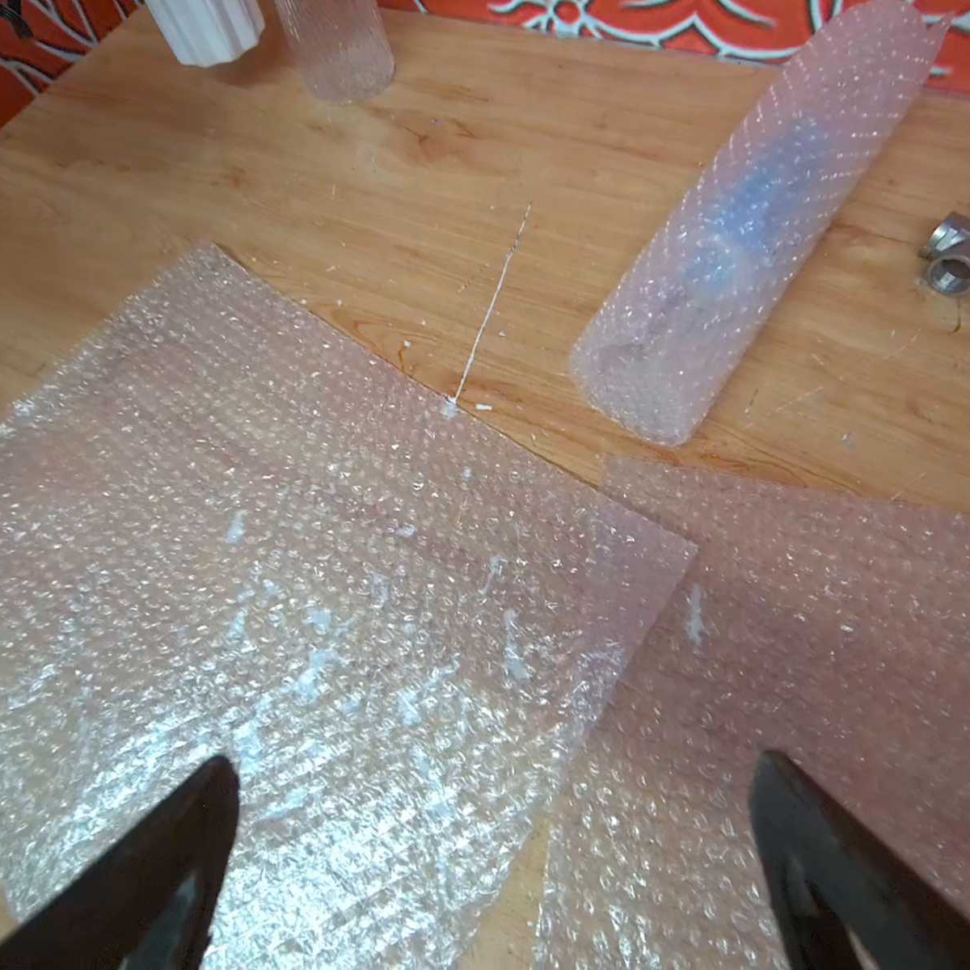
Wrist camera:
Q: The bubble wrap at (235, 557) is fixed in place; which horizontal direction should the bubble-wrap tube at (667, 338) be shifted to reach it?
A: left
Q: Does a forward translation of 10 centimetres leave the gripper's fingertips short of the point level with the bubble-wrap tube at (667, 338)? Return a boolean.
A: true
